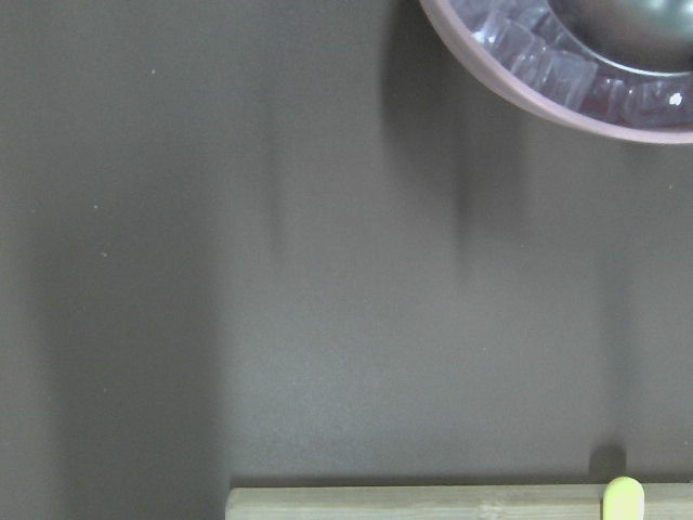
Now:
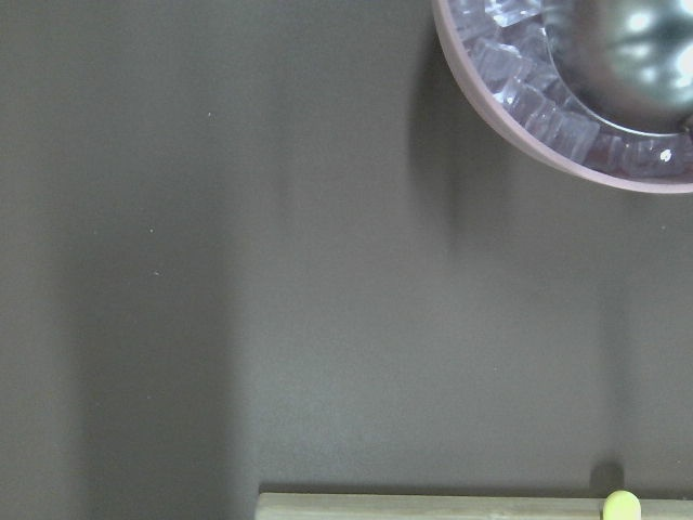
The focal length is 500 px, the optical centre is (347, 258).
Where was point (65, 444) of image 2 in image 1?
[17, 443]
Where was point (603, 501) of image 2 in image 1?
[604, 487]
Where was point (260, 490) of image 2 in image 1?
[231, 485]
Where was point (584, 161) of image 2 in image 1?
[580, 109]
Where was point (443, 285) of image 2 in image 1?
[424, 258]
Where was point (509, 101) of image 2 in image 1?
[491, 40]
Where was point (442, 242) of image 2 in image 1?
[422, 210]
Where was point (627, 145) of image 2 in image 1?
[630, 91]
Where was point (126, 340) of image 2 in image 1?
[75, 329]
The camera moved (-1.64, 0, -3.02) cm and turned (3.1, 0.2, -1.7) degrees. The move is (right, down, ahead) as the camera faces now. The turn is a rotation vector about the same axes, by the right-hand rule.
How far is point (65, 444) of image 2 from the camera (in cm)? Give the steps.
Same point in image 1: (17, 443)
Lens distortion: small
Corrected for the turn = (17, 443) rotated by (-3.1, -0.2, 1.7) degrees = (1, 465)
Shift in x = 1 − 65 = -64 px
Pixels from centre = 1 − 347 = -346 px
Depth = (focal length × move right − pixels from centre × move ahead) / shift = (500 × (-1.64) − (-346) × (-3.02)) / (-64) = (-820 − 1044.92) / (-64) = -1864.92 / (-64) = 29.1 cm
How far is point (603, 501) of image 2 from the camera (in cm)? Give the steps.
Same point in image 1: (604, 487)
Lens distortion: small
Corrected for the turn = (604, 487) rotated by (-3.1, -0.2, 1.7) degrees = (601, 528)
Shift in y = 528 − 501 = 27 px
Pixels from centre = 528 − 258 = 270 px
Depth = (focal length × move down − pixels from centre × move ahead) / shift = (500 × 0 − 270 × (-3.02)) / 27 = (0 − (-815.4)) / 27 = 815.4 / 27 = 30.2 cm
